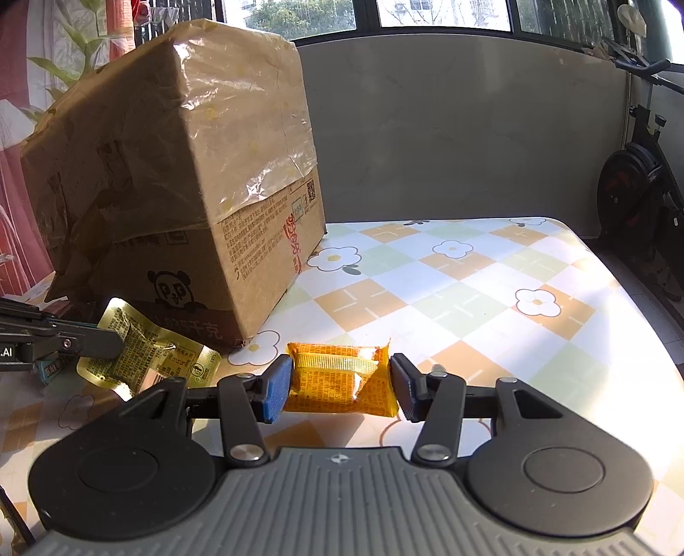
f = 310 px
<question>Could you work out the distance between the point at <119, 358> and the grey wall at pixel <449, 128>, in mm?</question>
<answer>Close to 1433 millimeters.</answer>
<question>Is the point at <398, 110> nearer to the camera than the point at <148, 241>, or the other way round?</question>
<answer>The point at <148, 241> is the nearer one.</answer>
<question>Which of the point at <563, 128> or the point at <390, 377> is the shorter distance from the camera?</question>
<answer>The point at <390, 377>, it seems.</answer>
